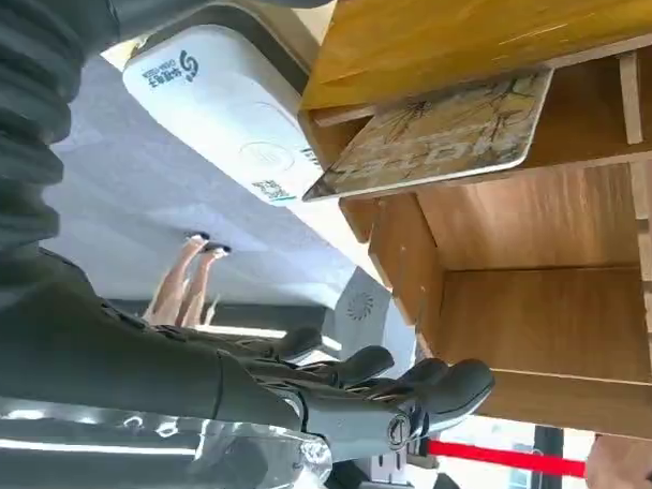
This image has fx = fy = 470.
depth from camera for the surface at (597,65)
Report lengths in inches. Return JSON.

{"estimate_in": 5.5}

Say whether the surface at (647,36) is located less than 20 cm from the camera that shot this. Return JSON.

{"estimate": true}

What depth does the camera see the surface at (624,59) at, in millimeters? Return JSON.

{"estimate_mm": 108}

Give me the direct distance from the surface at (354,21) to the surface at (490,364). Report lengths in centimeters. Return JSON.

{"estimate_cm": 15.8}

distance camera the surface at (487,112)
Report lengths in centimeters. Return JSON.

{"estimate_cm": 10.9}

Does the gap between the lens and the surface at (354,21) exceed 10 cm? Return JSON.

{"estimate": true}

